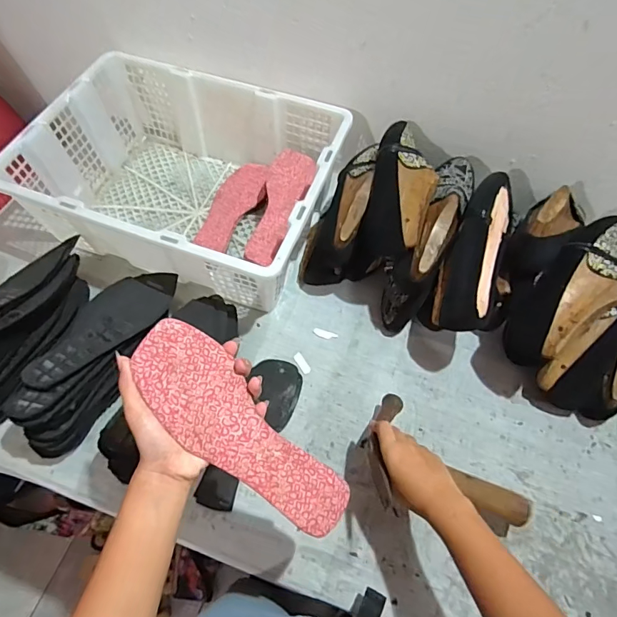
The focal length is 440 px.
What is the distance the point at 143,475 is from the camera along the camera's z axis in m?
0.369

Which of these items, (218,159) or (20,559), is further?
(20,559)

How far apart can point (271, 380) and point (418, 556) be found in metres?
0.297

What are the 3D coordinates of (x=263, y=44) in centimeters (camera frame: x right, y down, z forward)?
(-7.0, -41.6, 69.0)

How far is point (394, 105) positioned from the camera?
0.693 meters

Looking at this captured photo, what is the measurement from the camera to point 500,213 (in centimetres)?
61.1

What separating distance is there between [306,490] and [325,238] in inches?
16.04

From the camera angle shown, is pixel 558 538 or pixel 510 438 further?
pixel 510 438

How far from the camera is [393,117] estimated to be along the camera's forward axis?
70.5 centimetres

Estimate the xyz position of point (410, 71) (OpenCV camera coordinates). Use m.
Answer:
(0.153, -0.354, 0.654)

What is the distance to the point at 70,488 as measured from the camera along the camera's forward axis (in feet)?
1.893

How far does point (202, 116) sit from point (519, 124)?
0.548 m

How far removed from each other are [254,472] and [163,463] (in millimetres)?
79

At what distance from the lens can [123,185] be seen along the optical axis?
0.848 metres

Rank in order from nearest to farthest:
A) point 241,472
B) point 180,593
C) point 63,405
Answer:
point 241,472 < point 63,405 < point 180,593

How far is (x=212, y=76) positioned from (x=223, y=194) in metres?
0.196

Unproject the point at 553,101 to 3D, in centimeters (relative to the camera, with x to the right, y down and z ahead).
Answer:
(34.6, -29.3, 61.8)

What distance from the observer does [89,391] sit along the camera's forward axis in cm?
57.4

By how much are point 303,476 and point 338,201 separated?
0.442 meters

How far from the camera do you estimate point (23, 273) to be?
0.663m

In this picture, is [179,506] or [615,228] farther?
[615,228]

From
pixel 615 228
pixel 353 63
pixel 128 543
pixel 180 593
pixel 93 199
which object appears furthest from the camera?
pixel 180 593

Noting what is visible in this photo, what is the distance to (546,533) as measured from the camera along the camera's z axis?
1.827 ft
